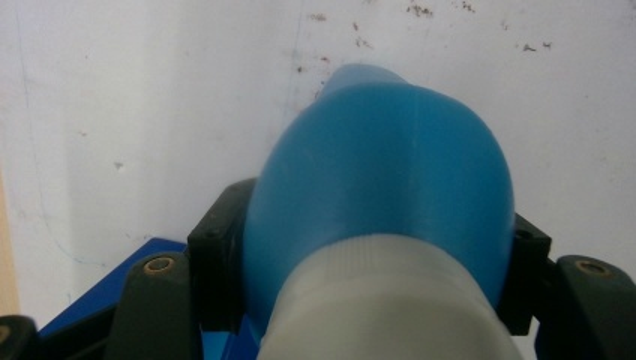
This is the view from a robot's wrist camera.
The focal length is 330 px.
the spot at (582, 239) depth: 9.2 in
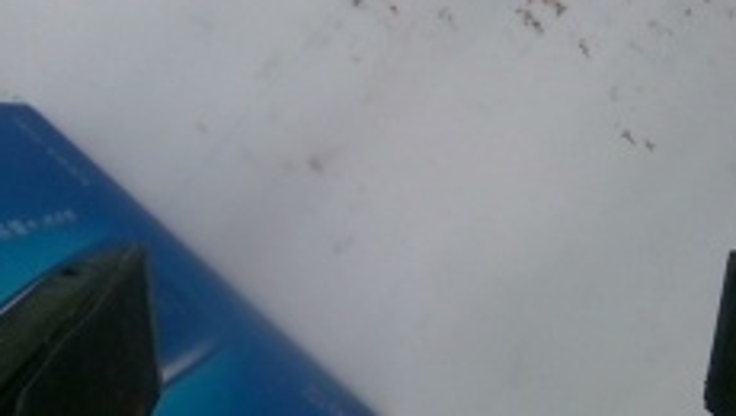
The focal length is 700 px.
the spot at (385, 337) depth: 13.6 in
